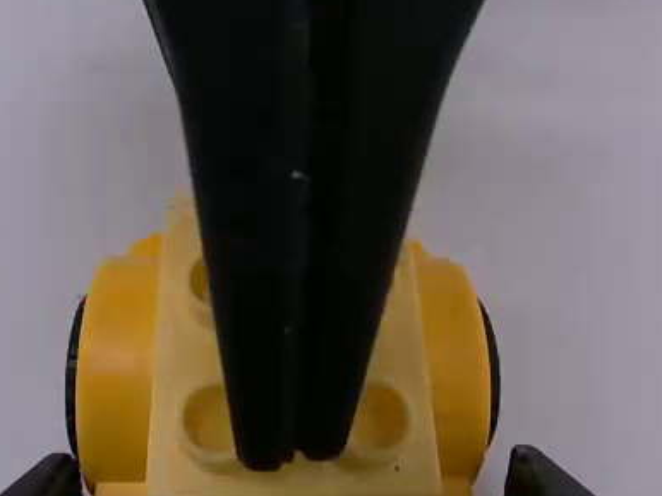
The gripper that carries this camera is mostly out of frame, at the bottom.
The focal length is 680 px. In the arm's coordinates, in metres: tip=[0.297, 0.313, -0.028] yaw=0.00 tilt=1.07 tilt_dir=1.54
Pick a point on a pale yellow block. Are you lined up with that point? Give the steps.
Pale yellow block: pixel (294, 489)
Where the gripper would land if lowered straight down: (291, 493)
Error right in the image ≈ -0.001 m
Error up in the image ≈ -0.006 m
Image right, in the arm's axes = (cos(yaw), sin(yaw)) = (cos(0.00), sin(0.00)) = (1.000, 0.000)
Image up, in the arm's axes = (-sin(yaw), cos(yaw)) = (0.000, 1.000)
Move = error right × image right + error up × image up = -0.001 × (1.000, 0.000) + (-0.006) × (0.000, 1.000) = (-0.001, -0.006) m
New position = tip + move = (0.297, 0.313) + (-0.001, -0.006) = (0.296, 0.307) m
Distance to move = √((-0.001)² + (-0.006)²) = 0.006 m
Lined up (within 0.02 m)? 0.006 < 0.02, so yes
